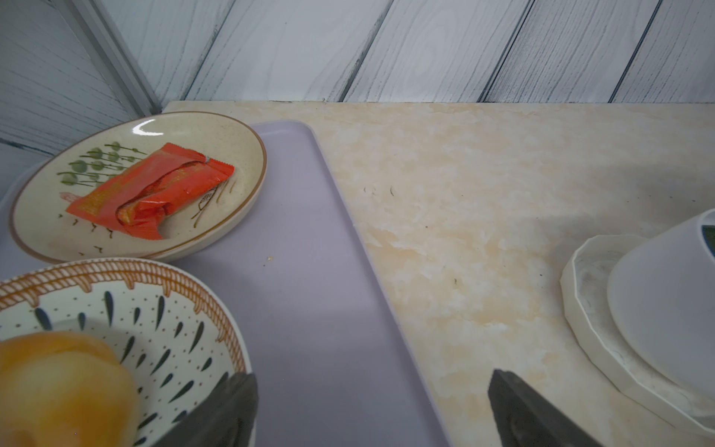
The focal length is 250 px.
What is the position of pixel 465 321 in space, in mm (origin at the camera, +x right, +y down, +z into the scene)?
(72, 57, 180)

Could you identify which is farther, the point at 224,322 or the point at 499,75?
the point at 499,75

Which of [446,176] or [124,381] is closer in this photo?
[124,381]

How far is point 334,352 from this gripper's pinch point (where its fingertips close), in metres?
0.071

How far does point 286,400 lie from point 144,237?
0.157m

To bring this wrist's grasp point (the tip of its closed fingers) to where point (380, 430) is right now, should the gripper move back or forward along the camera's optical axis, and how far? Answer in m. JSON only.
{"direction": "forward", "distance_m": 0.043}

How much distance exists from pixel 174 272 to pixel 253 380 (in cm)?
9.6

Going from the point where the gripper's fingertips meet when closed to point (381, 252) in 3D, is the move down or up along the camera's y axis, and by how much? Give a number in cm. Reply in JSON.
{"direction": "up", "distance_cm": 3.8}

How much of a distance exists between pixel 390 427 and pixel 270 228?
0.532ft

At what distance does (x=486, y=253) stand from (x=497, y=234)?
26mm

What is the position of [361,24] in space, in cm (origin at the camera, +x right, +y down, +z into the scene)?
(-0.5, -25.9, 32.4)

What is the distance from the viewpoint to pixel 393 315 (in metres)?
0.173

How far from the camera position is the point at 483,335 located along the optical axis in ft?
0.577

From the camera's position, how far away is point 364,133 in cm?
32.1

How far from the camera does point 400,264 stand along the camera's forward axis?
0.674ft

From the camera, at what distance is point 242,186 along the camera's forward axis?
231mm

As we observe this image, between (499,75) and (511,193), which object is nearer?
(511,193)

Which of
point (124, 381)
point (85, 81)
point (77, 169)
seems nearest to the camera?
point (124, 381)

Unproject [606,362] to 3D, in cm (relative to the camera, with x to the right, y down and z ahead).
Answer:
(15.0, 7.3, 15.6)

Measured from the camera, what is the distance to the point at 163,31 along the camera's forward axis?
1.009 feet

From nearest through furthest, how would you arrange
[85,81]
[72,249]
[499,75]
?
[72,249], [85,81], [499,75]

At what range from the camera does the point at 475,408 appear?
149 millimetres

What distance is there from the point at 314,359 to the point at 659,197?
39.9 cm

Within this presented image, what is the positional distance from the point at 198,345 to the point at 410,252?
0.522 feet

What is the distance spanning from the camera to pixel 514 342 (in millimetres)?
173

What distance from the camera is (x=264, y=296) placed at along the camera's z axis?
0.180 metres

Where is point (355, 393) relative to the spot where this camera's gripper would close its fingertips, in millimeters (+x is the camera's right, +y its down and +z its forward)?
(-6, 36, 52)
